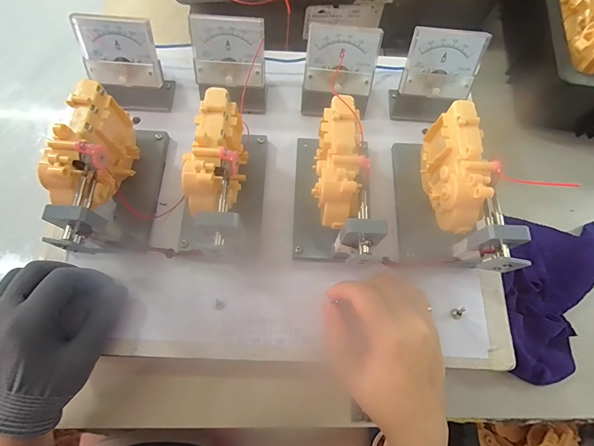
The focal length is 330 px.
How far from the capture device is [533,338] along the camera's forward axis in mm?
316

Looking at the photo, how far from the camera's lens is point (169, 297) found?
0.281 metres

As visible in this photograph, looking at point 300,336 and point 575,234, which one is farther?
point 575,234

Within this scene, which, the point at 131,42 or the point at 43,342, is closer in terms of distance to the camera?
the point at 43,342

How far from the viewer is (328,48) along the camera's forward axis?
29.3cm

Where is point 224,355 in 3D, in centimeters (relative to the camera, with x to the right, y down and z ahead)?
(-5.9, 10.8, 26.7)

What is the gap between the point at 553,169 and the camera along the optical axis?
16.07 inches

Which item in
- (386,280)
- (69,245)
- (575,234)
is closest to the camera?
(69,245)

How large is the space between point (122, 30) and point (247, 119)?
12.7 cm

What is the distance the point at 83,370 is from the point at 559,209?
1.660 ft

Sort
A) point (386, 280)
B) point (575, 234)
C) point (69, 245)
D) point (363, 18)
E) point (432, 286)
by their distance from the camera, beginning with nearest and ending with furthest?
1. point (69, 245)
2. point (386, 280)
3. point (432, 286)
4. point (575, 234)
5. point (363, 18)

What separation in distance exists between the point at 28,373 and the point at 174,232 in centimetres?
13.9

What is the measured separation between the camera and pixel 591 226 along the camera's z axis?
38.0 cm

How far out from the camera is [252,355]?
0.267m

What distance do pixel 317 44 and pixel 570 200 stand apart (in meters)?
0.350

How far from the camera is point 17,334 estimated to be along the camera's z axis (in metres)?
0.218

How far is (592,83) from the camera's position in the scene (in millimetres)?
362

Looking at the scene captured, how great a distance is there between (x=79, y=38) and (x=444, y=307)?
1.273 ft

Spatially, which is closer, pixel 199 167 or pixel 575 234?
pixel 199 167

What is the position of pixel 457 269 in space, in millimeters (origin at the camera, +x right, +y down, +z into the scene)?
(143, 42, 293)

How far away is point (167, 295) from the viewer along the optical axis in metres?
0.282

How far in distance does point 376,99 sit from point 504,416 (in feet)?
1.126

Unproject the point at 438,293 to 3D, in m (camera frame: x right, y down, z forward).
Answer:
(0.123, 0.061, 0.285)
